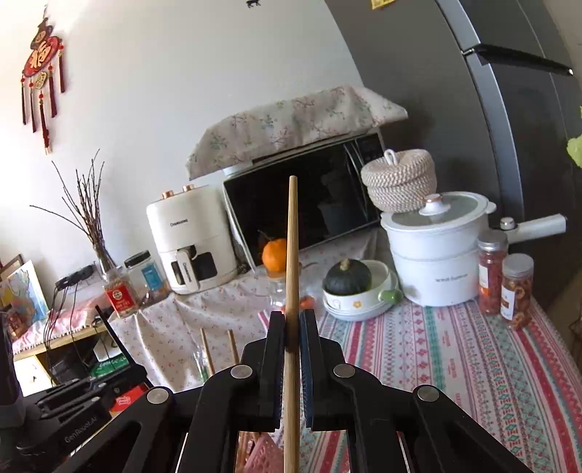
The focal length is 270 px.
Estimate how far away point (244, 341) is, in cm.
80.4
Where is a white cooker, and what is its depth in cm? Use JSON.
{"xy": [433, 240], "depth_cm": 42.7}
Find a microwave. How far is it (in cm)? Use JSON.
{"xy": [334, 204], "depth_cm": 73.8}
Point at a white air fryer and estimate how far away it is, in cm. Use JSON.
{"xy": [188, 225], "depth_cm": 71.8}
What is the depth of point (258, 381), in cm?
7.5
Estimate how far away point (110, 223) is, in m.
0.906
